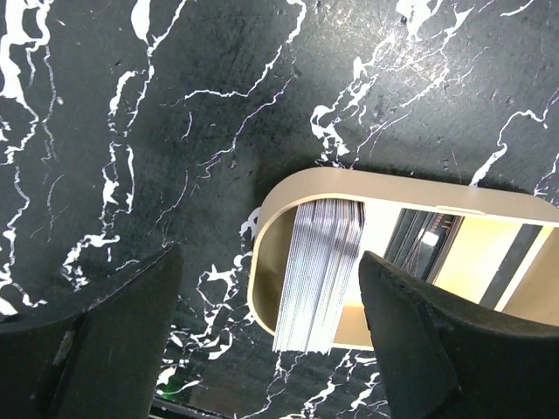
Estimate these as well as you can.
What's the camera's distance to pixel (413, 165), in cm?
About 19.5 centimetres

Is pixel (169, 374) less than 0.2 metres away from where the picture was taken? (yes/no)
No

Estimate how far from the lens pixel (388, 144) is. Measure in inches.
About 7.5 inches

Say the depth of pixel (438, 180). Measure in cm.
About 20.0 centimetres

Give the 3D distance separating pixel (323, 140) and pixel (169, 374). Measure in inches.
About 9.2 inches

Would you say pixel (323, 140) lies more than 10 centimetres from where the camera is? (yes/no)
Yes

